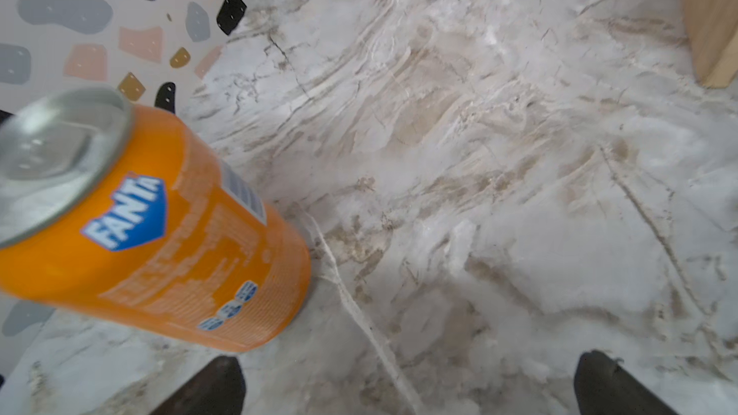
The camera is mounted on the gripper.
Which direction, left or right, aligns the end effector with the lid near (46, 157)?
=> left
Which direction, left or right, aligns the end effector with the orange can near (103, 215)?
=> left
how far till the fingertips are even with the orange can near (103, 215)
Give it in centimeters.
=> 1.5
Looking down the gripper's axis, how far ahead of the tips is the lid near (46, 157)? Give it in centimeters.
=> 2.7
Which vertical adjustment, up or down in the camera picture, aims the jaws straight at the orange can near (103, 215)?
=> up
